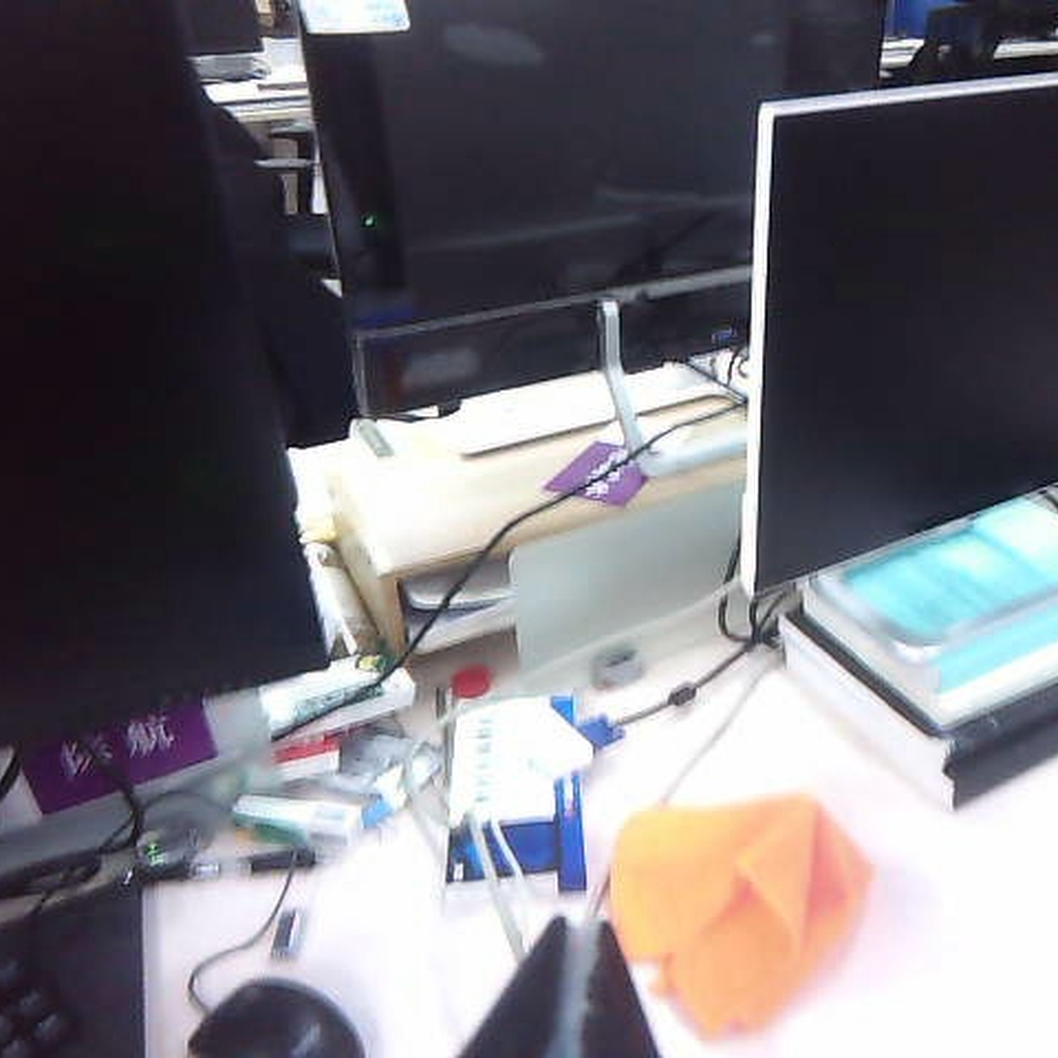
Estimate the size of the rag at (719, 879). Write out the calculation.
Actual size ~ 15.2 cm
Opposite edges: (651, 809), (815, 979)
Size in pixels = sqrt((815 - 651)**2 + (979 - 809)**2) = 236 px
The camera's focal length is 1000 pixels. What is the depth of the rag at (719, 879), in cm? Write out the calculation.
Depth = focal length * actual size / size in pixels = 1000 * 15.2 / 236 = 64.4 cm
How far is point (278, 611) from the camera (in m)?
0.50
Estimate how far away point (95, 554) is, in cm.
44.7
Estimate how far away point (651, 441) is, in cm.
96.0
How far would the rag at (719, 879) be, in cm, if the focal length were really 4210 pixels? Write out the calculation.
Depth = focal length * actual size / size in pixels = 4210 * 15.2 / 236 = 271.2 cm
